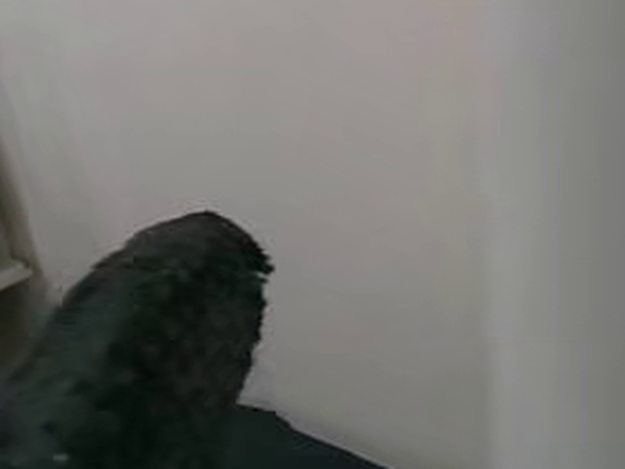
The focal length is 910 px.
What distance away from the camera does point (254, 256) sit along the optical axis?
0.319 feet

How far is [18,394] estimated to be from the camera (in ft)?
0.234

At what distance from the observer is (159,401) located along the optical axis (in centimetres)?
7.3

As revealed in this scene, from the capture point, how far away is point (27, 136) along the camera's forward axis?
0.902 meters

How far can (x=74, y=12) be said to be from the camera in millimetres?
812

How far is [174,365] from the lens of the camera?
0.076m
